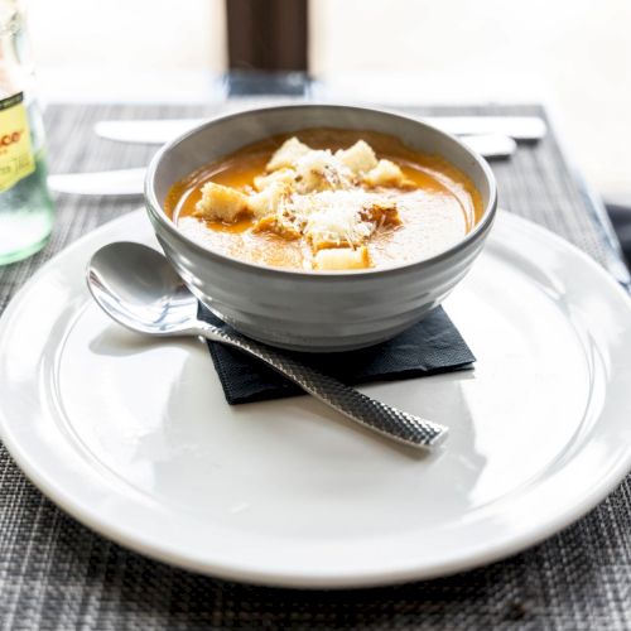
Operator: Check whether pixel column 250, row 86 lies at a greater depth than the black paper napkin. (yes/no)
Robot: Yes
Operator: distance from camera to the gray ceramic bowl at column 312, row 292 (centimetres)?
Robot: 54.1 centimetres
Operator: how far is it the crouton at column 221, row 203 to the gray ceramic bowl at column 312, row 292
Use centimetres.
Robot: 10.2 centimetres
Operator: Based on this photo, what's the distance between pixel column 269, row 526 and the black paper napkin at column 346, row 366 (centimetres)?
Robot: 10.0 centimetres
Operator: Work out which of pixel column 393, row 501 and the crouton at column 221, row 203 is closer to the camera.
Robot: Pixel column 393, row 501
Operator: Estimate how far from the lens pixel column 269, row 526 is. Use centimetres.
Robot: 51.0 centimetres
